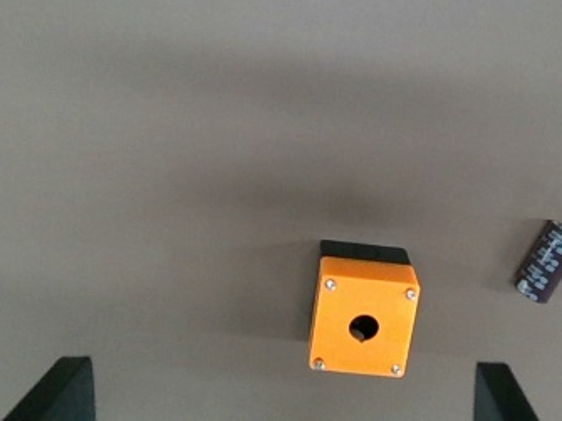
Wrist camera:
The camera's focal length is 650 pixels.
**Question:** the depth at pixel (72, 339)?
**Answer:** 56.1 cm.

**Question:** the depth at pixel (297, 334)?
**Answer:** 55.3 cm.

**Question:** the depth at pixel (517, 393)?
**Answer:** 13.1 cm.

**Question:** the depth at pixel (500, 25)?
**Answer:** 45.2 cm.

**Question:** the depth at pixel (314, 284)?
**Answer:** 53.4 cm.

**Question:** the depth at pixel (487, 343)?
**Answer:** 55.0 cm.

